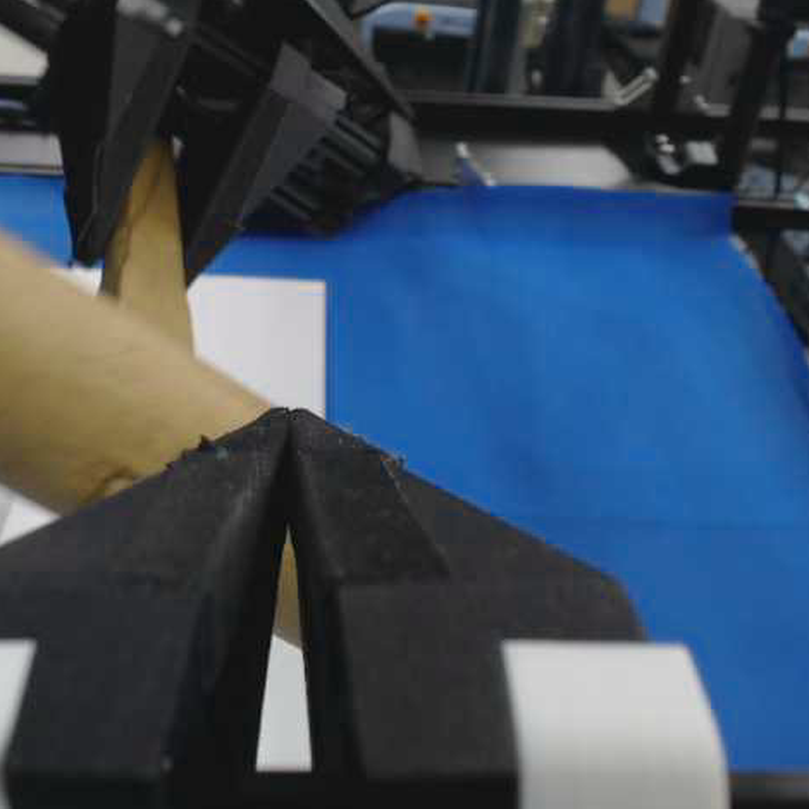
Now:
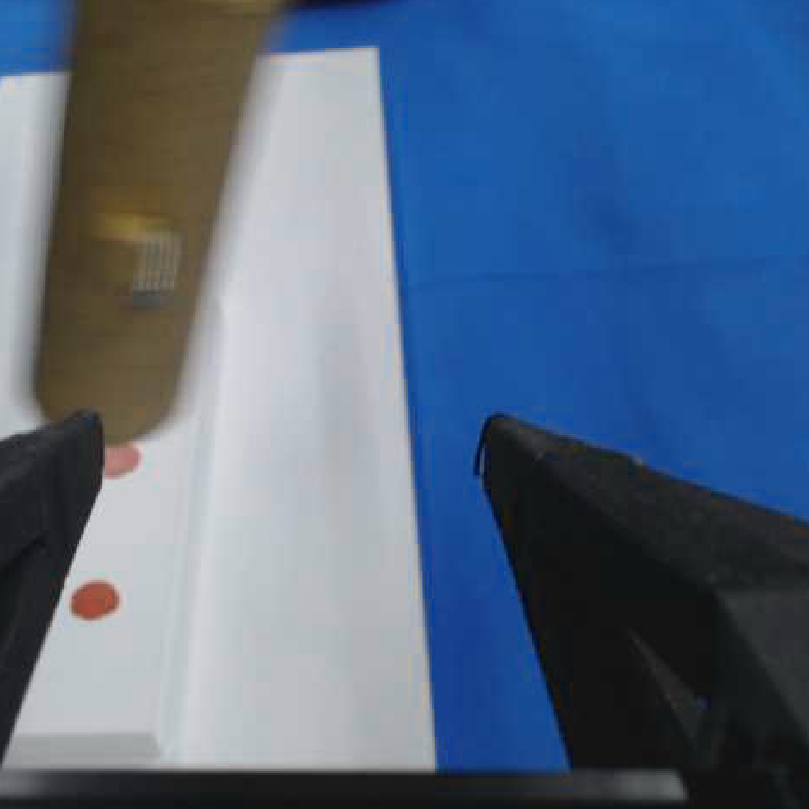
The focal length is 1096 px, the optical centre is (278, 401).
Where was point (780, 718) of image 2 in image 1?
on the gripper
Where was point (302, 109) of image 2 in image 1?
[249, 330]
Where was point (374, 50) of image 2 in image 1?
[322, 285]
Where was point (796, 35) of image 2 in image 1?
[706, 318]
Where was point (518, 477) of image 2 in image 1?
on the gripper
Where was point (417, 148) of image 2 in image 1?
[355, 380]
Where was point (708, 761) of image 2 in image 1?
on the gripper
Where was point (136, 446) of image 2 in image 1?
hidden
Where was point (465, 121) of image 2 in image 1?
[401, 360]
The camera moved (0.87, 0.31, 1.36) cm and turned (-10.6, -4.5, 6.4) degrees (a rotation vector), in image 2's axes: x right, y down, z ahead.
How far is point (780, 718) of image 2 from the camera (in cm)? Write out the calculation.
Match in image 1: it moves with the camera, so can't triangulate
Depth ≈ 8.8 cm
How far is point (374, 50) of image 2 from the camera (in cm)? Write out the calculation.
Match in image 1: (322, 285)
Lens distortion: small
With the camera's turn undone = (322, 285) rotated by (10.6, 4.5, -6.4) degrees = (387, 63)
Disparity in x = 387 - 374 = 13 px
Pixels from centre = 387 - 278 = 109 px
Depth = (focal length · move right - pixels from centre · move ahead) / disparity = (1096 · 0.87 - 109 · 1.36) / 13 = (953.52 - 148.24) / 13 = 805.28 / 13 = 61.9 cm
